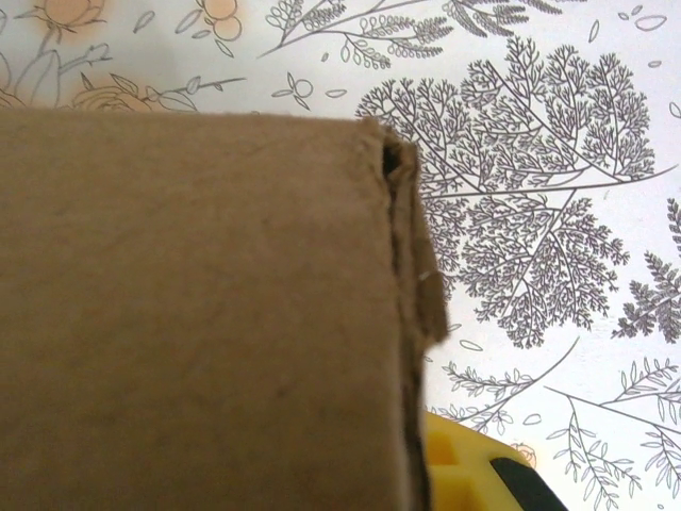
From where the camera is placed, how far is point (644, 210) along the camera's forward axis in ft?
0.496

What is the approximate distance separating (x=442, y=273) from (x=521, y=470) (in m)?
0.090

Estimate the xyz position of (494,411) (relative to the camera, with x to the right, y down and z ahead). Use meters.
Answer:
(0.056, 0.058, 0.154)

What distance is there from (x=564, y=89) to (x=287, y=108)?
96 mm

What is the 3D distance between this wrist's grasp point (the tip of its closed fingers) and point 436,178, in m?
0.085

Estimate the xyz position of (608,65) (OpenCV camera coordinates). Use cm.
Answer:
(9.3, -6.7, 14.4)

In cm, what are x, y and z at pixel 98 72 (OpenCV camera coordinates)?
(-7.8, -5.8, 13.0)

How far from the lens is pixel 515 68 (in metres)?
0.142

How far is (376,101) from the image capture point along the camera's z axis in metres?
0.139

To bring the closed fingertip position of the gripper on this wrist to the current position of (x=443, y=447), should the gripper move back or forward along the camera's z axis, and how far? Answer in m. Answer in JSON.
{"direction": "back", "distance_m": 0.023}

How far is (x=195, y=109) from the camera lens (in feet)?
0.439

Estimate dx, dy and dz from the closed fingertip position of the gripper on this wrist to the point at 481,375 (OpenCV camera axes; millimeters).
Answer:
(49, 8, 59)

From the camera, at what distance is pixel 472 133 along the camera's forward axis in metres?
0.143

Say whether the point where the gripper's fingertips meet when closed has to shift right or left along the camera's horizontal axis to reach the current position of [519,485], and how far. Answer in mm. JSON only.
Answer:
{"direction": "right", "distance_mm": 23}

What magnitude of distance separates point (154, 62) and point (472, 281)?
129 millimetres

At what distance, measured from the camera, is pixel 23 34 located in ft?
0.418

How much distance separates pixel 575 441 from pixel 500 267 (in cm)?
7.5

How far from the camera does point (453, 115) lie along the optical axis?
0.464 feet

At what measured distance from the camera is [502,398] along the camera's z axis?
0.154 metres

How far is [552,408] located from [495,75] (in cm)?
12.3

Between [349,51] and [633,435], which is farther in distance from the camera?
[633,435]

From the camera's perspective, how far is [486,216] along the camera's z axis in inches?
5.75

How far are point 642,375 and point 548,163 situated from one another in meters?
0.090
